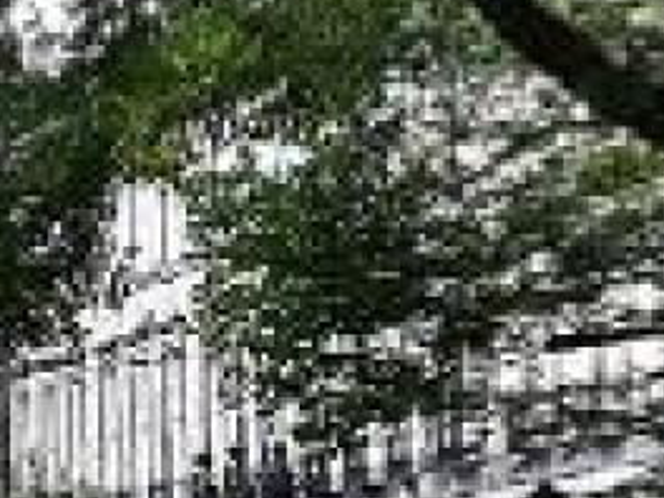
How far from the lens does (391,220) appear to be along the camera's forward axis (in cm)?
1268

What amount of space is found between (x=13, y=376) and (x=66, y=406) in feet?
4.29

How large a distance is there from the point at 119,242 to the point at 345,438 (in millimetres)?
1206

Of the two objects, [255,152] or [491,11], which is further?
[255,152]

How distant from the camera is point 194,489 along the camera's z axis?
16412 millimetres

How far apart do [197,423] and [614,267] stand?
4246mm

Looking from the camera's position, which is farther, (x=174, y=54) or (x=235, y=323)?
(x=235, y=323)

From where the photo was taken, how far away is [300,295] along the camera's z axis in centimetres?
1275

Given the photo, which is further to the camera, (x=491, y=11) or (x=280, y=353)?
(x=280, y=353)

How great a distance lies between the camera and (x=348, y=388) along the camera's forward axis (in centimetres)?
1309

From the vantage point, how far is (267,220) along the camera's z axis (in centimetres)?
1295

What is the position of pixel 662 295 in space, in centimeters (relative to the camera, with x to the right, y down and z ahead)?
(130, 18, 1323)

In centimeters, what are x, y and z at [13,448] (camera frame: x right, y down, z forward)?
(-173, 108, 1810)

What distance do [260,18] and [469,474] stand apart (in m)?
4.53

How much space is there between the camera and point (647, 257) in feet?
42.5

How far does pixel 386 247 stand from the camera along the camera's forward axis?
497 inches

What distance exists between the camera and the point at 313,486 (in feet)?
51.7

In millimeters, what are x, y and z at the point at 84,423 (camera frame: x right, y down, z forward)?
(-1323, 933, 17822)

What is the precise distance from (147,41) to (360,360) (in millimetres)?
2174

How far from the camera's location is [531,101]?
13117 mm

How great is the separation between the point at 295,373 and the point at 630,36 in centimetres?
226
